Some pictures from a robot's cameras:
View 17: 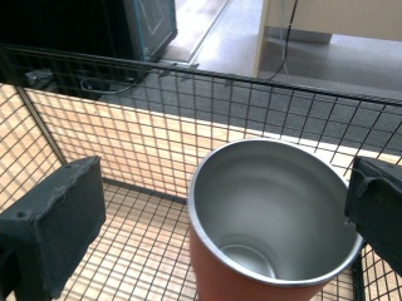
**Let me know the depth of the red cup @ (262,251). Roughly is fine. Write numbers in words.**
Twenty-two centimetres.

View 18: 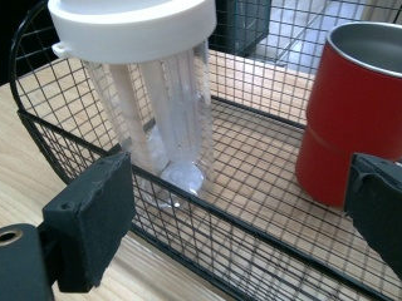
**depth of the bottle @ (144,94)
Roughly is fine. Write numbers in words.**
Fifteen centimetres.

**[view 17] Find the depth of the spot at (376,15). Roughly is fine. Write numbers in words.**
One hundred twenty-two centimetres.

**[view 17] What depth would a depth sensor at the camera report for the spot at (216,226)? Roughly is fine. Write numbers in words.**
Twenty-one centimetres.

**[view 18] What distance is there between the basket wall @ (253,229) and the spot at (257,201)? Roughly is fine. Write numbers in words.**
Thirteen centimetres.

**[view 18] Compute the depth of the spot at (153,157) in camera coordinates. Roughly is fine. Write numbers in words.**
Eighteen centimetres.

